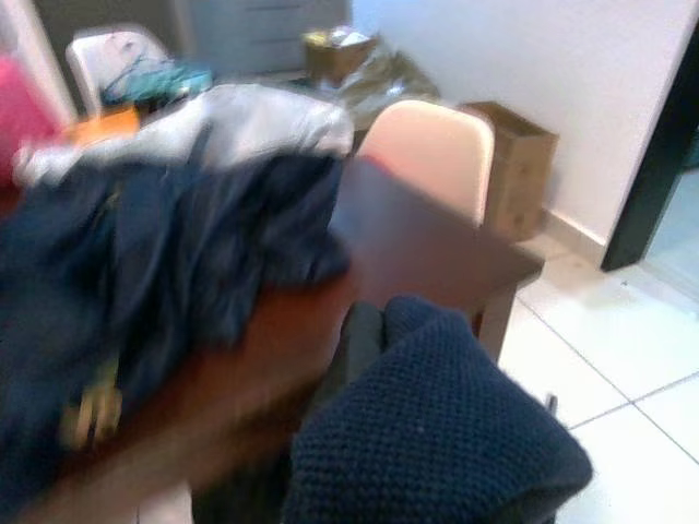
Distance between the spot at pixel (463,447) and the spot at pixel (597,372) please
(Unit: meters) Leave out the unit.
1.210
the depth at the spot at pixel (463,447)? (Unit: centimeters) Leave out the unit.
6.9
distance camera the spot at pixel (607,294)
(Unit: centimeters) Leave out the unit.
132.5
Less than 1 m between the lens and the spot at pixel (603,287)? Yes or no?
no
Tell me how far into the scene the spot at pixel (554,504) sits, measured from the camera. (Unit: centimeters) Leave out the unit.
7.5
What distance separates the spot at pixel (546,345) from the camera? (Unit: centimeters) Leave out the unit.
117.1
